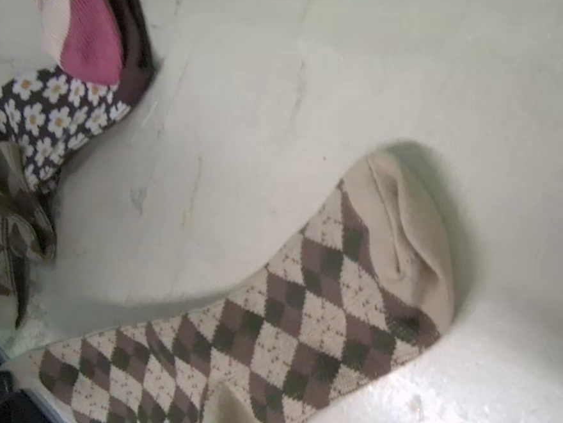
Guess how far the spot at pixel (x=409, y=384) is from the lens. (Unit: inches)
6.7 inches
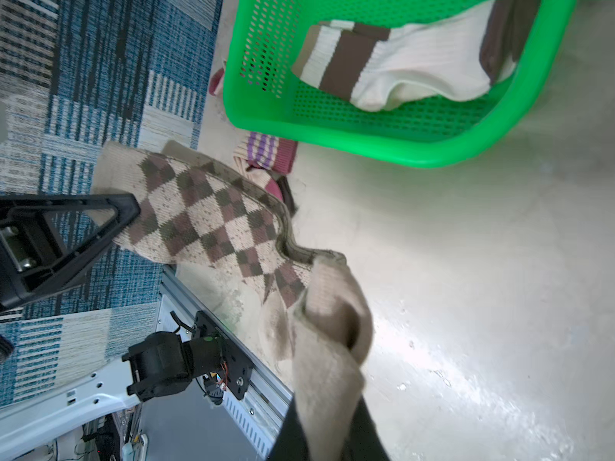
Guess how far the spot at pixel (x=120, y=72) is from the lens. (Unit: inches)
22.3 inches
